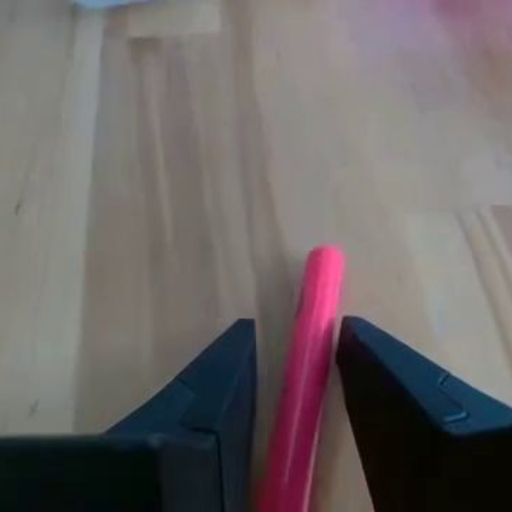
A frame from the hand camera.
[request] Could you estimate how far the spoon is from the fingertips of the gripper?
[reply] I can't see the spoon here.
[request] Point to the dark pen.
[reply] There isn't a dark pen in this view.
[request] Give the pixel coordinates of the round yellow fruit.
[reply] No round yellow fruit in view, so I can't say.
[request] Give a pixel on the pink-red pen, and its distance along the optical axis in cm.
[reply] (305, 342), 10.5 cm
